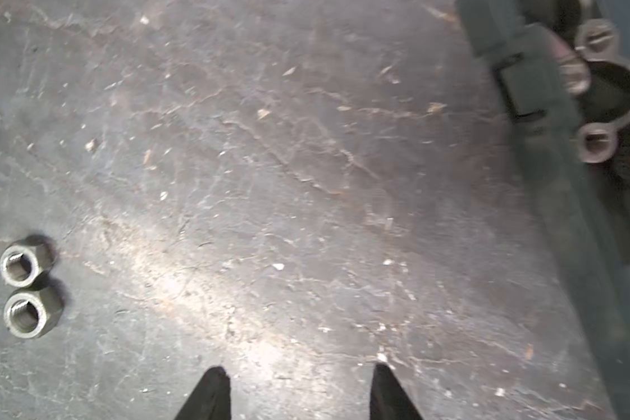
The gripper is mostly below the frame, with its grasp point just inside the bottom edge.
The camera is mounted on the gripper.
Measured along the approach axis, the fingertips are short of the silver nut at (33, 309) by 4 in.
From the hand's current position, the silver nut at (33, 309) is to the left.
